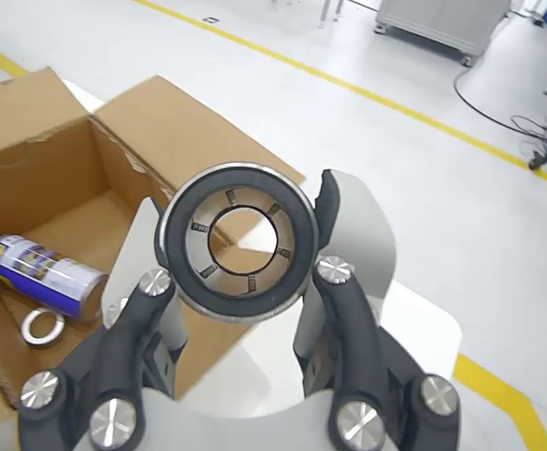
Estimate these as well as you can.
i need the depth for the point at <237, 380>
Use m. approx. 0.425 m
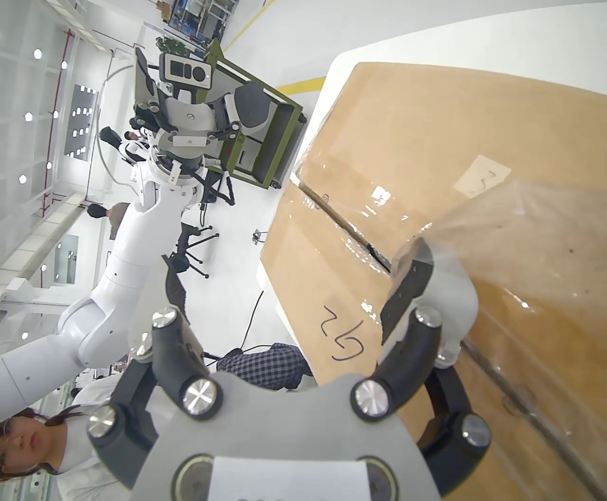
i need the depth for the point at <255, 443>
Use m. approx. 0.051 m
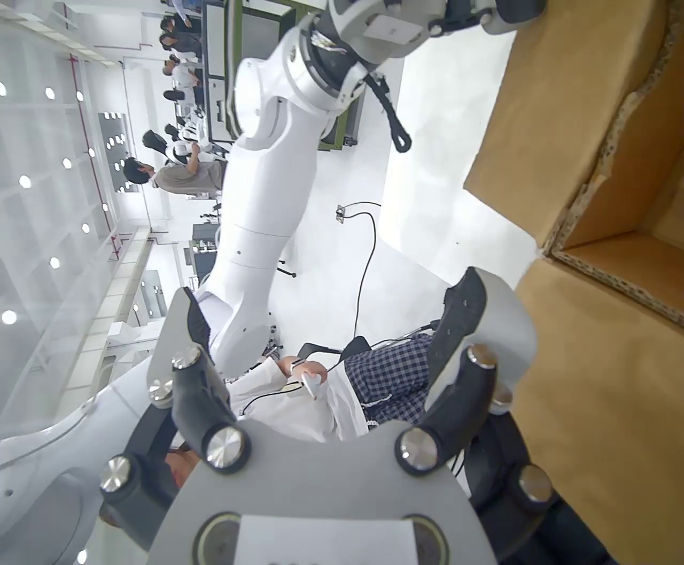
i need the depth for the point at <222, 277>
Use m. approx. 0.284 m
